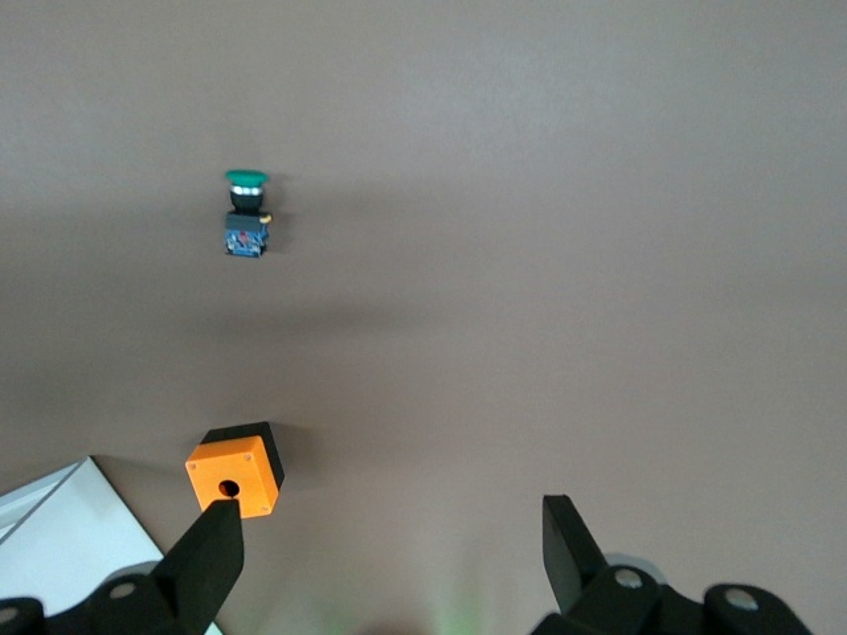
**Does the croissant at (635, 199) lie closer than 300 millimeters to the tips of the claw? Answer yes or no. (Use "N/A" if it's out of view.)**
N/A

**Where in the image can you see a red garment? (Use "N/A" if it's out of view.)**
N/A

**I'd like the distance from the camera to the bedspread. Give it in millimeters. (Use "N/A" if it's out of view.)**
N/A

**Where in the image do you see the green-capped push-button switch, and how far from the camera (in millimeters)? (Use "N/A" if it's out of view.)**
(245, 213), 484 millimeters

